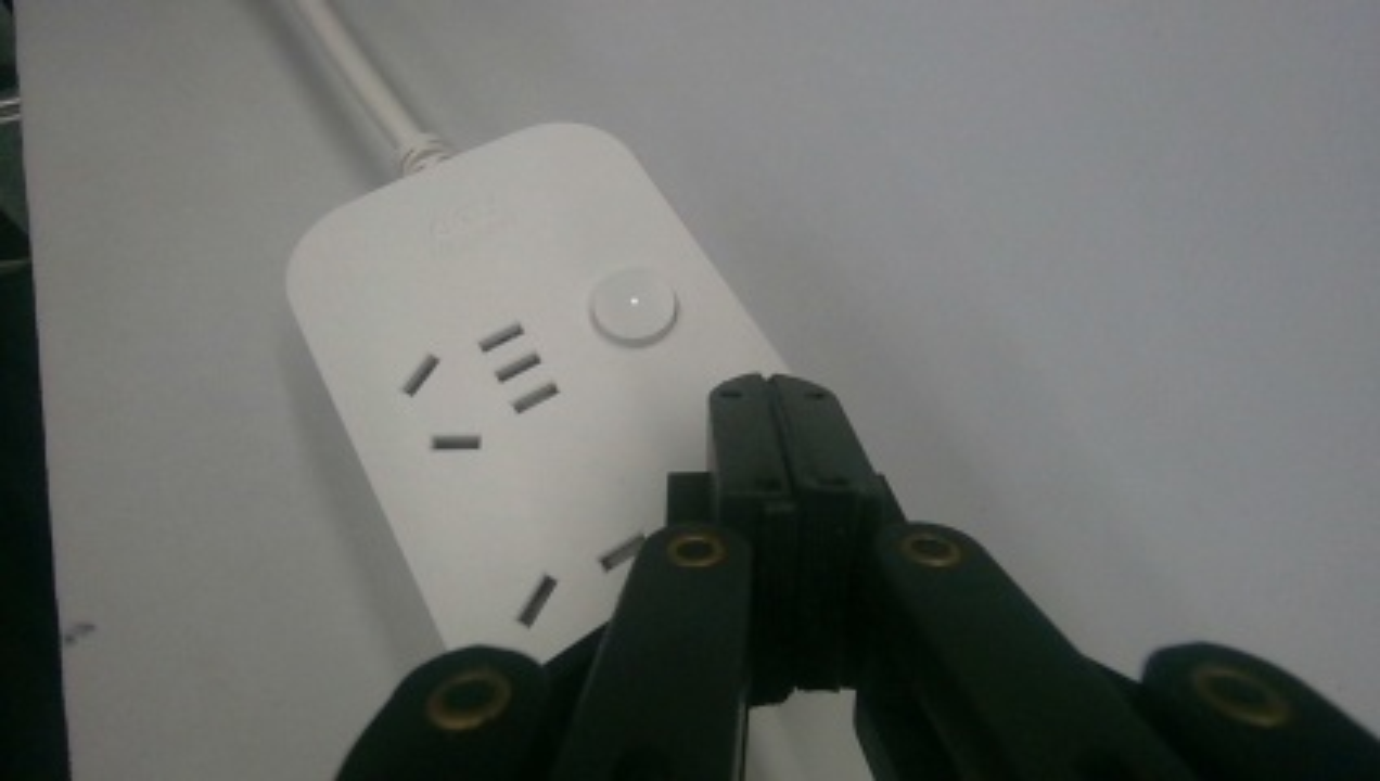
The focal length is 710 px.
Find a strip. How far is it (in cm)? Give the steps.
Location: (493, 405)
Edge pixels: (366, 472), (730, 290)
Size in the image = sqrt((730 - 366)^2 + (472 - 290)^2) = 407 px
Physical size ≈ 6.7 cm
Depth = focal length * physical size / size in the image = 710 * 6.7 / 407 = 11.7 cm
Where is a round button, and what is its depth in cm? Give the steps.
Location: (633, 310)
Edge pixels: (590, 307), (675, 307)
Size in the image = 675 - 590 = 85 px
Physical size ≈ 1.4 cm
Depth = focal length * physical size / size in the image = 710 * 1.4 / 85 = 11.7 cm
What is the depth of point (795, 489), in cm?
7.3
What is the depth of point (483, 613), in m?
0.103
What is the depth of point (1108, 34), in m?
0.202
